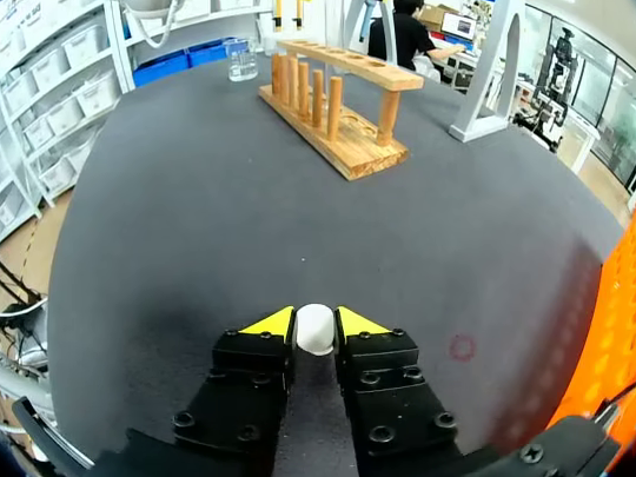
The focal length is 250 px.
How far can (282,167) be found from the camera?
212 millimetres

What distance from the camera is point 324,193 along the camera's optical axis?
7.57 inches

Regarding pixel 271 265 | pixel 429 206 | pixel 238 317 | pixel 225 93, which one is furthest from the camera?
pixel 225 93

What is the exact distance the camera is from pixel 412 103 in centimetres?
32.1

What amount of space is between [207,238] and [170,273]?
3.8 cm

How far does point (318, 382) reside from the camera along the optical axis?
0.11 meters

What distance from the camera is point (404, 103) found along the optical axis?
12.56 inches

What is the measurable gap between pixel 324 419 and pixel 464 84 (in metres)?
3.79

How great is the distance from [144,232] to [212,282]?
0.277ft

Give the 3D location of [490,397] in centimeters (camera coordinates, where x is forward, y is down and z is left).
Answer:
(9.5, 9.4, -9.8)

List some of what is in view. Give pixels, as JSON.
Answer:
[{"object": "white stopper", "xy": [315, 329]}]

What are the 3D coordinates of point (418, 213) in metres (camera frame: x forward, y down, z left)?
(0.180, -0.018, -0.077)

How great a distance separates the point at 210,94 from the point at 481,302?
467 mm

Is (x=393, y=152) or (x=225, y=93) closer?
(x=393, y=152)

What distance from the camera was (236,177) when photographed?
0.20m

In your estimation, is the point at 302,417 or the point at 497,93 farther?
the point at 497,93

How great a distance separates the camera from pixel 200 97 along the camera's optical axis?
347 millimetres

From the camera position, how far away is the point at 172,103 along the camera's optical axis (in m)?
0.35
